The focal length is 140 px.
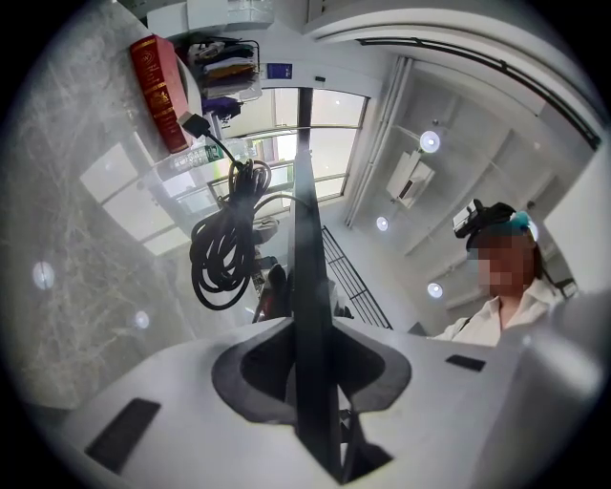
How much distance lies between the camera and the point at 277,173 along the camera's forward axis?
3.669m

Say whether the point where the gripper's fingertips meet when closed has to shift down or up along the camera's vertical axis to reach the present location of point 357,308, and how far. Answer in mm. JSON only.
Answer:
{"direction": "down", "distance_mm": 2077}

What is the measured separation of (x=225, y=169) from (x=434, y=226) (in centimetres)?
651.6

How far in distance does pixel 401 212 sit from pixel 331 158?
11.145 ft

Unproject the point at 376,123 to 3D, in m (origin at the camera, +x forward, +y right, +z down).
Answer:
(3.196, 1.989, -3.573)

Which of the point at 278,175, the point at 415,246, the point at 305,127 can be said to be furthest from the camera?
the point at 415,246

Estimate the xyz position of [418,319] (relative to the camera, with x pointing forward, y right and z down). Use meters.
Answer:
(4.474, 4.311, 2.824)

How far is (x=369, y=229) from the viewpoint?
6.466m

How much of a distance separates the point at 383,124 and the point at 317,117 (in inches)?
74.10

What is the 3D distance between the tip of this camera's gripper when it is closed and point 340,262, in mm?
5490

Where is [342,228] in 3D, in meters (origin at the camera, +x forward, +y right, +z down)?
(6.366, 1.549, -0.822)

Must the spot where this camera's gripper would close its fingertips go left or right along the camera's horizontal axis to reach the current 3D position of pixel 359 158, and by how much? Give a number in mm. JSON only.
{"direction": "right", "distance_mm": 1683}

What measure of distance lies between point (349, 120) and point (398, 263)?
5.657 metres

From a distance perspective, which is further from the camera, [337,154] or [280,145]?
[337,154]

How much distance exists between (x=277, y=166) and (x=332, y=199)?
2.665 m

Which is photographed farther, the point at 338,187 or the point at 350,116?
the point at 338,187

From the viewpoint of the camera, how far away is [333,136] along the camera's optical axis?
136.73 inches

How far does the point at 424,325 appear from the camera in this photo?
434.3 cm

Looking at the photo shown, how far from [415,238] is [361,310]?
3.495m

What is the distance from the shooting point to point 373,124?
10.563 ft

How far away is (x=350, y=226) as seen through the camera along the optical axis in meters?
6.409

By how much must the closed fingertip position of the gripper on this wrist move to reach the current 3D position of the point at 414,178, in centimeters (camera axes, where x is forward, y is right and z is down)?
(312.1, 293.7, -195.5)

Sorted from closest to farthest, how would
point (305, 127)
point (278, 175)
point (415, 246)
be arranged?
1. point (305, 127)
2. point (278, 175)
3. point (415, 246)

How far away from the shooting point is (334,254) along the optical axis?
5.589 m

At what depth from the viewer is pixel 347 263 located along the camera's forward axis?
17.818 feet

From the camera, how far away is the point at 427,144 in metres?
2.483

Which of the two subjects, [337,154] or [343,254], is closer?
[337,154]
